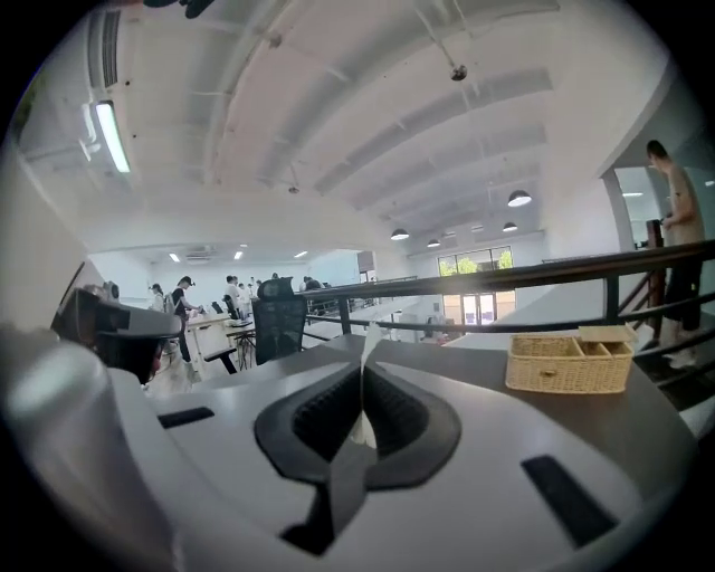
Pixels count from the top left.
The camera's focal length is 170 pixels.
### Is the camera closer to the dark tabletop seen at (469, 363) than to the black railing seen at (492, 280)?
Yes

### Tell me the distance from the viewpoint to the surface at (411, 240). In feet, please.
21.0 feet

### What depth does the camera see the surface at (418, 261) at? In feet, please.
20.5 feet

### Work out how far the surface at (264, 313) is from the camera's viewpoint. In feet, please.
3.8 feet

### How far is the black railing seen at (492, 280) to the dark tabletop seen at (469, 363)? In feet, please.
1.1 feet

